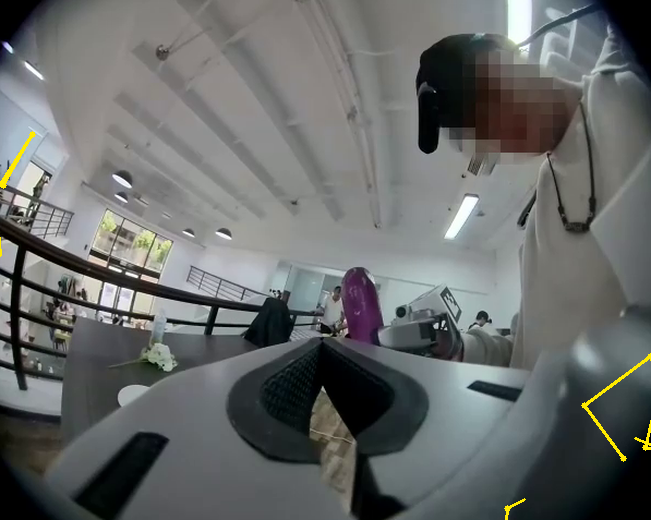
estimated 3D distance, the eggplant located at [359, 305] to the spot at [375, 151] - 2.49 meters.
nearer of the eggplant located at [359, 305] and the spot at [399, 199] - The eggplant located at [359, 305].
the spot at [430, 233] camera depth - 3.53 meters.
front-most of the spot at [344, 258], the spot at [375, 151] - The spot at [375, 151].
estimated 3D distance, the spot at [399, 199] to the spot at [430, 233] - 1.34 meters.
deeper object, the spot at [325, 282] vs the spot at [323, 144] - The spot at [325, 282].
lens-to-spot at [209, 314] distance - 1.17 meters.
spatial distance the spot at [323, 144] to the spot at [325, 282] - 4.06 meters.
